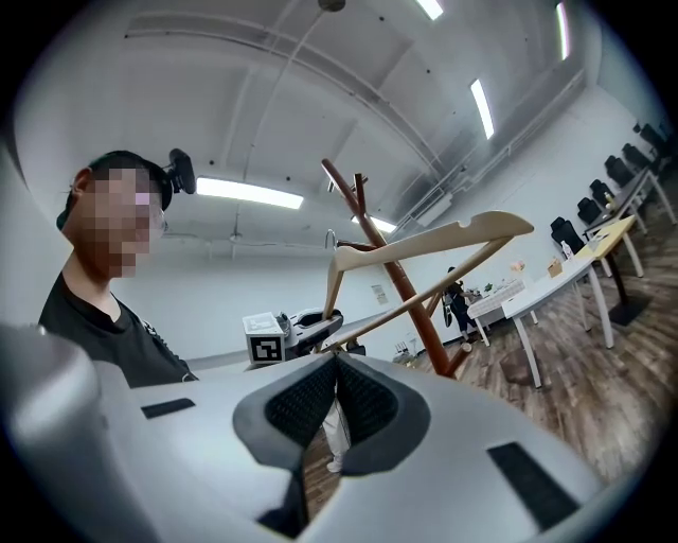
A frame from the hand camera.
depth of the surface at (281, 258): 10 ft
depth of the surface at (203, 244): 7 ft
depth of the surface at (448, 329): 10 ft
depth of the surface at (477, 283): 9 ft
